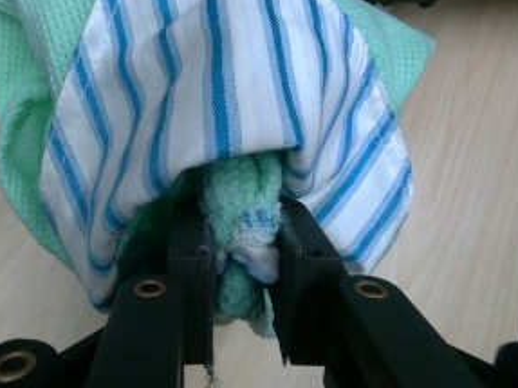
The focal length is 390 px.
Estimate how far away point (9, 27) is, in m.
0.111
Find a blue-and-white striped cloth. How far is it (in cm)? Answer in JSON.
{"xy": [222, 71], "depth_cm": 7.3}
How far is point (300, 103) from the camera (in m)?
0.073
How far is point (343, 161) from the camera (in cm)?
9.3
